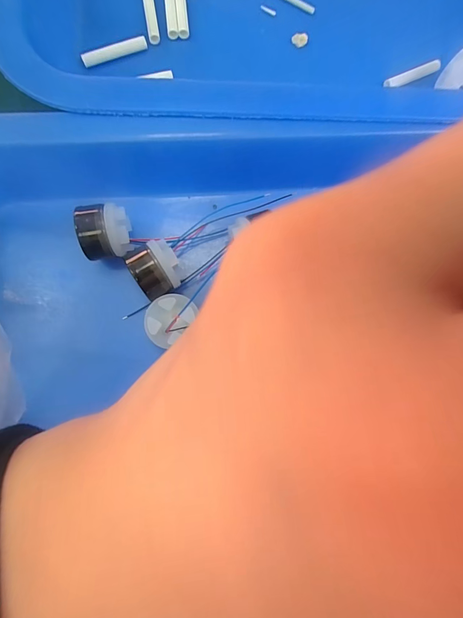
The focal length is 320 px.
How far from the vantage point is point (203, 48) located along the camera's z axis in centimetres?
15.4

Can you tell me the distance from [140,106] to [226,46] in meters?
0.07

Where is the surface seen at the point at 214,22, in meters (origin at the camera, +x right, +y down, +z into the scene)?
(-0.008, -0.140, 0.155)

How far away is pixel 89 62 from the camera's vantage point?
14.6 cm

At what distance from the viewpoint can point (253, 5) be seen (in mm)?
157

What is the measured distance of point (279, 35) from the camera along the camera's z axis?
0.16 metres

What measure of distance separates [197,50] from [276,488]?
0.19 m

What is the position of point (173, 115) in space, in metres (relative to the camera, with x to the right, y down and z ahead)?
(-0.022, -0.073, 0.120)

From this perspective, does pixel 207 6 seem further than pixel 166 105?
Yes

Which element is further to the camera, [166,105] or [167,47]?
[167,47]

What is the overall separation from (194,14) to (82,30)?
53 millimetres

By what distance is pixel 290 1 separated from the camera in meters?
0.16

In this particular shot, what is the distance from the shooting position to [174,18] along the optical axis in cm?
15.1

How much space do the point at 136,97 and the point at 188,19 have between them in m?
0.07

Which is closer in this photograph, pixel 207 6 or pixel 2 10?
pixel 2 10

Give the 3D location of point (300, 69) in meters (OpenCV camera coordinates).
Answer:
(0.034, -0.119, 0.158)

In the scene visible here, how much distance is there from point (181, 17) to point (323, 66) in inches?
2.87

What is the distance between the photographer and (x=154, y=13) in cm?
15.1

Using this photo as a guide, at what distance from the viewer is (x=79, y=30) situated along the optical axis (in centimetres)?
14.5

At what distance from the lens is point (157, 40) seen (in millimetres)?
151

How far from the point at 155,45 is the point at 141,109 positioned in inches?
2.42
